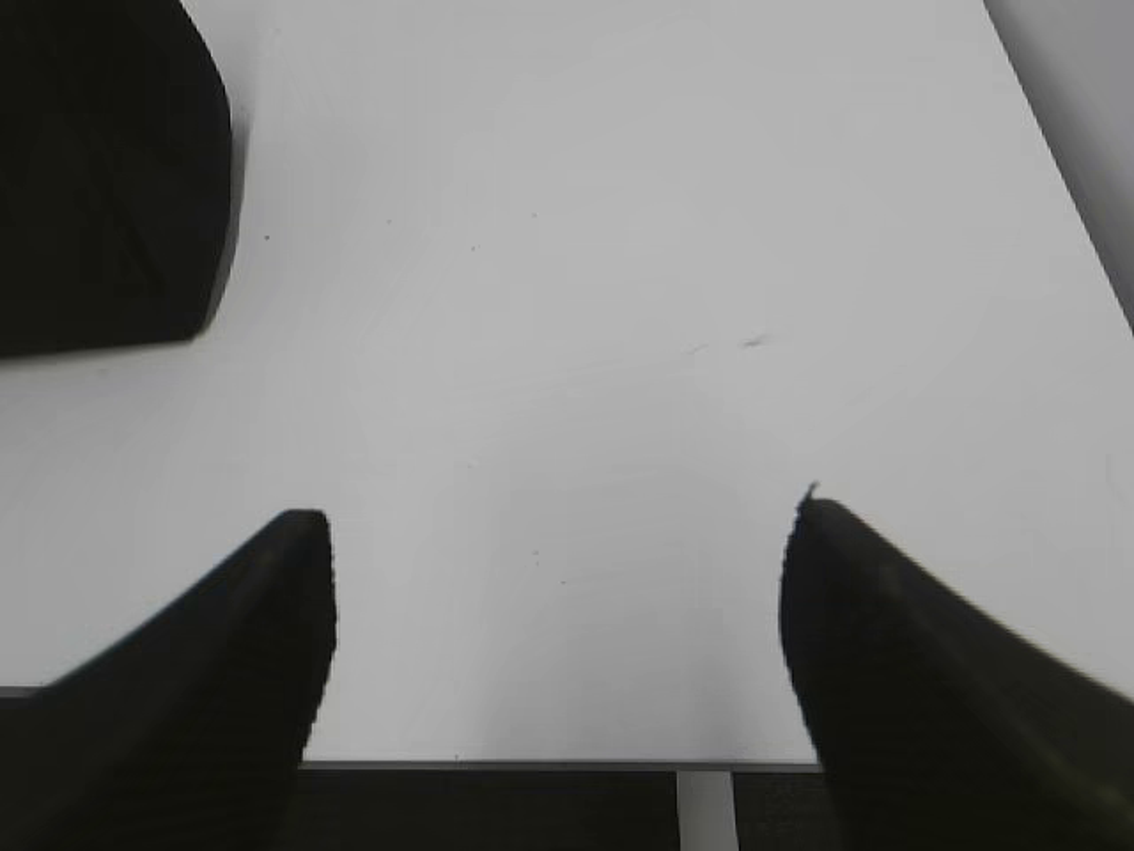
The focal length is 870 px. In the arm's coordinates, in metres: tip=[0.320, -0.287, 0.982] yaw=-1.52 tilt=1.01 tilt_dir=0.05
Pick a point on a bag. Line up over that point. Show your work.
Bag: at (107, 169)
Spot straight below the gripper: (555, 806)
Gap right in the image ≈ -0.164 m
Gap up in the image ≈ 0.206 m
Image right, in the arm's axes = (cos(yaw), sin(yaw)) = (cos(-1.52), sin(-1.52)) = (0.051, -0.999)
Image up, in the arm's axes = (-sin(yaw), cos(yaw)) = (0.999, 0.051)
Move = gap right × image right + gap up × image up = -0.164 × (0.051, -0.999) + 0.206 × (0.999, 0.051) = (0.197, 0.174) m
New position = tip + move = (0.320, -0.287) + (0.197, 0.174) = (0.517, -0.113) m
Distance to move = √(0.197² + 0.174²) = 0.263 m
Already lined up (within 0.02 m)? 0.263 ≥ 0.02, so no
